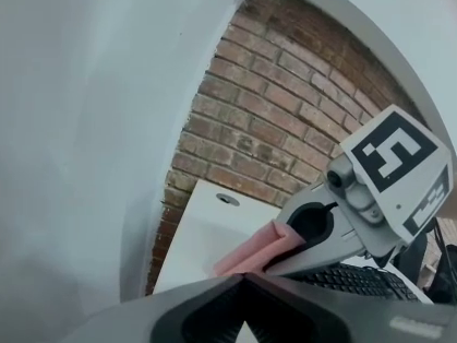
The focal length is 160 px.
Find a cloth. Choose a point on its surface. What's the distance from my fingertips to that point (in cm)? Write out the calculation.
Where the fingertips would meet: at (250, 271), depth: about 11.0 cm
Cloth: at (252, 250), depth: about 16.0 cm
Forward = object depth - fingertip depth = 16.0 - 11.0 = 5.0 cm
Right of the fingertips: about 0.6 cm
Down from the fingertips: about 0.2 cm
Distance = sqrt(forward^2 + right^2 + down^2) = sqrt(5.0^2 + 0.6^2 + 0.2^2) = 5.0 cm
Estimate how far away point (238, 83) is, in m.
0.424
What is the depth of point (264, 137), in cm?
48.5
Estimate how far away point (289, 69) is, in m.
0.424
